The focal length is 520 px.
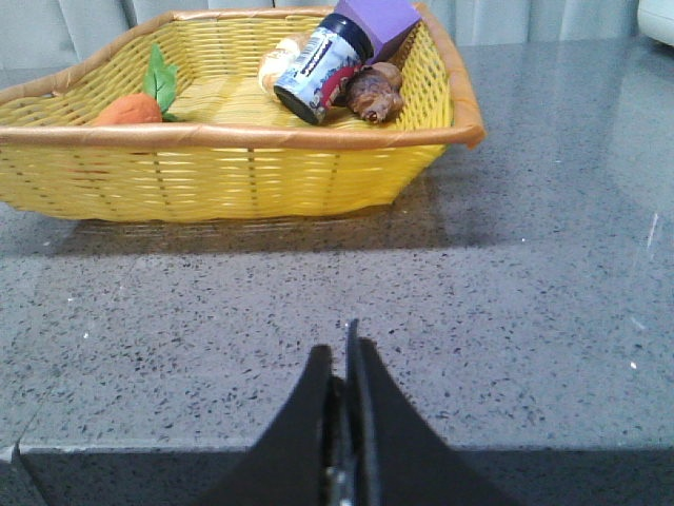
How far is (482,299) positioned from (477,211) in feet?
0.28

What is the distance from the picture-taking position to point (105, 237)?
12.07 inches

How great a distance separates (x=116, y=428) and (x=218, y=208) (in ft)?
0.41

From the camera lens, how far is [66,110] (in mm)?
384

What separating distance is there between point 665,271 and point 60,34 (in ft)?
2.50

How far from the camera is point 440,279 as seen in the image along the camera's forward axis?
0.831ft

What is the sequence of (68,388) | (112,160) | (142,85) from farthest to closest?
(142,85)
(112,160)
(68,388)

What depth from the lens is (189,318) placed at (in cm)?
23.9

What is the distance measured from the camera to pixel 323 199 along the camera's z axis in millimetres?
274

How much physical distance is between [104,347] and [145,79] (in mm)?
288

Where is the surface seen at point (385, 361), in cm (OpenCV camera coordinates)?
(2.1, 4.8, 20.9)

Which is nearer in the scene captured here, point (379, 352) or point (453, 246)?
point (379, 352)

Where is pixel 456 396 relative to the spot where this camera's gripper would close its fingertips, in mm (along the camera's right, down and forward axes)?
(42, 25, 75)

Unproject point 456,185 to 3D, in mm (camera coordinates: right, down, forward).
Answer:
(81, -37, 342)

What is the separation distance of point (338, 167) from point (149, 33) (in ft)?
1.18

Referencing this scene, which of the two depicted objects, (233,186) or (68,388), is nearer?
(68,388)

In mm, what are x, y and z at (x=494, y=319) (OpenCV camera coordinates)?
(70, 34, 227)

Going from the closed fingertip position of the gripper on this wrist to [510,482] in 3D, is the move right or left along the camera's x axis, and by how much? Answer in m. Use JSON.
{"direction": "right", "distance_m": 0.057}

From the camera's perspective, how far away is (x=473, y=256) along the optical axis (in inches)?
10.58

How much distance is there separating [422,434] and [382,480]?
1.3cm

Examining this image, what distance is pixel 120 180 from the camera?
0.26 metres

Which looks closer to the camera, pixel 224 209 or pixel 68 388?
pixel 68 388

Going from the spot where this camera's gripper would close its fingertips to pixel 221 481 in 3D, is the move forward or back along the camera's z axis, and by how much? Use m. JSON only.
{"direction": "back", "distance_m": 0.049}

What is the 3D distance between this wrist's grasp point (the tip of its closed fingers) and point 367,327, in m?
0.11

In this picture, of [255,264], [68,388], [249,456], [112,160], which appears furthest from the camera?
[255,264]

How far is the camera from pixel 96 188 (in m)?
0.27

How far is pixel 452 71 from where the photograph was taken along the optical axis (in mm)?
312
